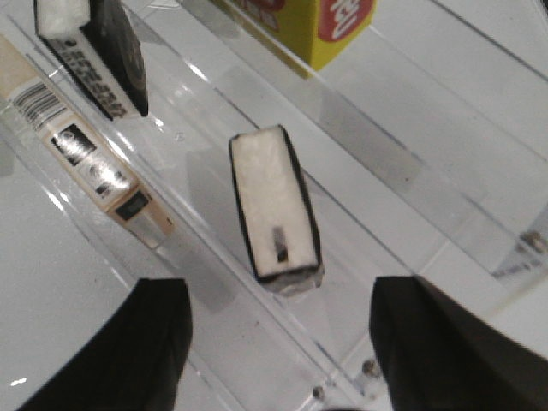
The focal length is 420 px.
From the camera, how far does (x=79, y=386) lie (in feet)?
0.241

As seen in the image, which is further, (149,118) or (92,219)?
(149,118)

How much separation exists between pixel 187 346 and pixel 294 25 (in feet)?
0.369

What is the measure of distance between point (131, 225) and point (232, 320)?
0.306ft

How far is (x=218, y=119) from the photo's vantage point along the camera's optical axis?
0.327 m

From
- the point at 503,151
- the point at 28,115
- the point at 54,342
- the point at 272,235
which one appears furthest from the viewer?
the point at 503,151

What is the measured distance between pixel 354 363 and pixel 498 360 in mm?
213

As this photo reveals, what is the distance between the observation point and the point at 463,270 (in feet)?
0.959

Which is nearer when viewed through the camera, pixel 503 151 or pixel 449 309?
pixel 449 309

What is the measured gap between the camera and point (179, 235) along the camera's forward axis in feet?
0.977

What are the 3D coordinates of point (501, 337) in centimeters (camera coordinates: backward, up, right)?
(-8.0, -2.7, 4.3)

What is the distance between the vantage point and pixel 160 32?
0.357m

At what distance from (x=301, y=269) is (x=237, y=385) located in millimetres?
160

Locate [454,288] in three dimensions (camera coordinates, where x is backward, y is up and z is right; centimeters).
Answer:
(-28.8, -6.3, 12.4)

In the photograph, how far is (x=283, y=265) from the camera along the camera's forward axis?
0.141 m

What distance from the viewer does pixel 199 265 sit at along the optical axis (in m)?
0.292

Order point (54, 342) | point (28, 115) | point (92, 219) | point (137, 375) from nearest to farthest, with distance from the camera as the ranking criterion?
point (137, 375) < point (28, 115) < point (54, 342) < point (92, 219)

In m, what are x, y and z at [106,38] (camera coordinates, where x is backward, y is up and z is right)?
(-0.192, 0.071, -0.074)

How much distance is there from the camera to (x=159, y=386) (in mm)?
86

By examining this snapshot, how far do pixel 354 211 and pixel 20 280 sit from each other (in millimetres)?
235

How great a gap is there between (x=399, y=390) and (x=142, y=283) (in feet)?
0.215

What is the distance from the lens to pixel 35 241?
0.977 ft

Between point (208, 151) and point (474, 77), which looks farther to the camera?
point (474, 77)
